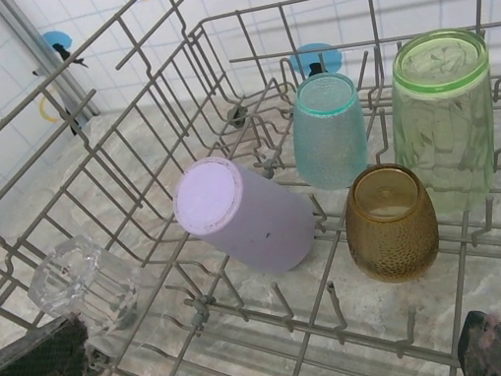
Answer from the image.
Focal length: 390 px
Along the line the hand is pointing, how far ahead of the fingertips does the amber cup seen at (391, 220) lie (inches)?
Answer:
6.1
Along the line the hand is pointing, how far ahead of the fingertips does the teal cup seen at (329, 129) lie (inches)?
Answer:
10.2
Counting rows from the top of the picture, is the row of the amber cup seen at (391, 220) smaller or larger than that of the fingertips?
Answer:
smaller
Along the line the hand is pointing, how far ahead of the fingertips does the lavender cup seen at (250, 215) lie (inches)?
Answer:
7.0
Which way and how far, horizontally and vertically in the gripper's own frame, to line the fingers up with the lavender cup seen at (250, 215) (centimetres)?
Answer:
left 1.4 and down 6.6
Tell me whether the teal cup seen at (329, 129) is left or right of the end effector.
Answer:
right
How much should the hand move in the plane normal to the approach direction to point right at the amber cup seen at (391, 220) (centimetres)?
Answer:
right 8.2 and down 5.7
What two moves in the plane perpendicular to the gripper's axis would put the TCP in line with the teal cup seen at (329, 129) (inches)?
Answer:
right 2.0 and down 1.0
